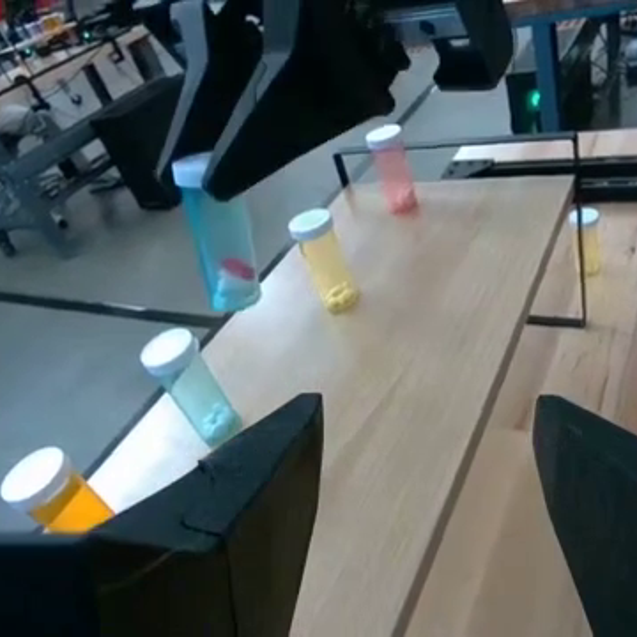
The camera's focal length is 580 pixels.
How far do the fingertips need to slide left or right to match up with the pale green bottle in cm?
Just about 10.7 centimetres left.
Camera-to-pale green bottle range in cm?
29.0 centimetres, roughly.
